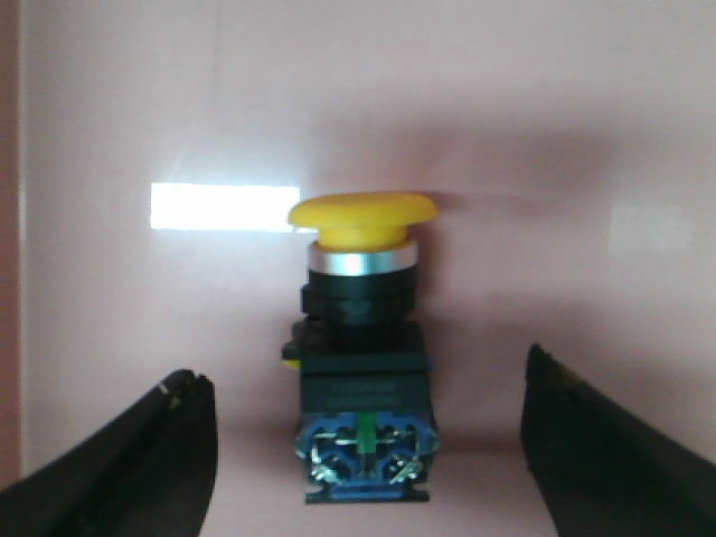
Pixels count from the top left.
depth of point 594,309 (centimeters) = 16.4
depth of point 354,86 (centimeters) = 15.5
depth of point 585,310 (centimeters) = 16.4
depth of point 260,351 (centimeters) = 16.3
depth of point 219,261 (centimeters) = 16.0
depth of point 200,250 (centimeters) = 16.0
